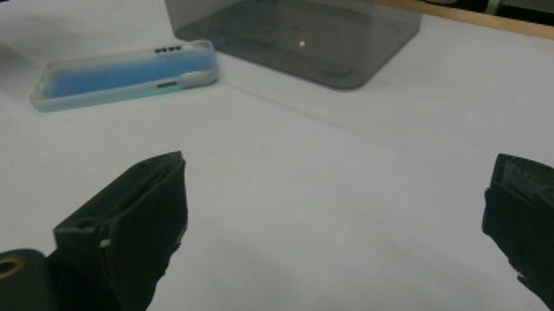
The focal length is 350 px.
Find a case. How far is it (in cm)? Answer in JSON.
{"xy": [122, 80], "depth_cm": 30.6}
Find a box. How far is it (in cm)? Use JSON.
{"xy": [297, 26], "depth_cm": 27.3}
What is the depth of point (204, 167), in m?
0.224
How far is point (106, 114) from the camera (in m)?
0.269
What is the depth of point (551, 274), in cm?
7.0
